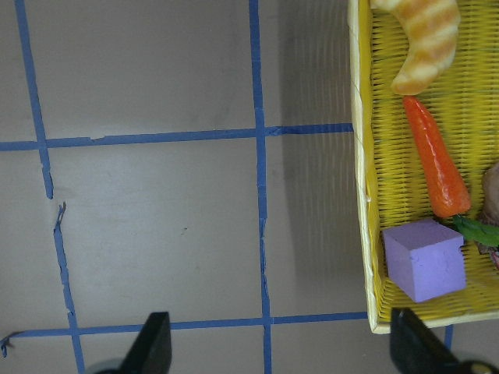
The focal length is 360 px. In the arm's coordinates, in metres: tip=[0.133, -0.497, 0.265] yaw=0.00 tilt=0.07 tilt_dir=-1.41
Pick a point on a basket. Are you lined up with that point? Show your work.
Basket: at (461, 99)
Where the gripper would land: (259, 199)
Error right in the image ≈ 0.226 m
Error up in the image ≈ 0.111 m
Image right, in the arm's axes = (cos(yaw), sin(yaw)) = (cos(0.00), sin(0.00)) = (1.000, 0.000)
Image up, in the arm's axes = (-sin(yaw), cos(yaw)) = (0.000, 1.000)
Move = error right × image right + error up × image up = 0.226 × (1.000, 0.000) + 0.111 × (0.000, 1.000) = (0.226, 0.111) m
Target = tip + move = (0.133, -0.497) + (0.226, 0.111) = (0.359, -0.386) m
Distance to move = √(0.226² + 0.111²) = 0.252 m
Lined up (within 0.02 m)? 0.252 ≥ 0.02, so no
